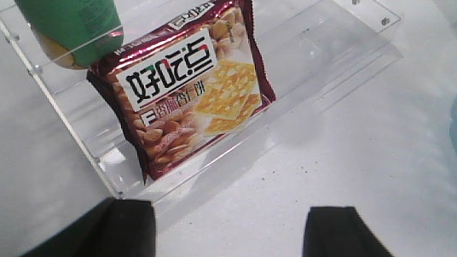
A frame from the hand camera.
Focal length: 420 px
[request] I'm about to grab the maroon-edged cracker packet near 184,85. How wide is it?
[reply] 13.5 centimeters.
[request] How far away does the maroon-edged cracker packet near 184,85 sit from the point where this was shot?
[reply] 33.6 centimeters.
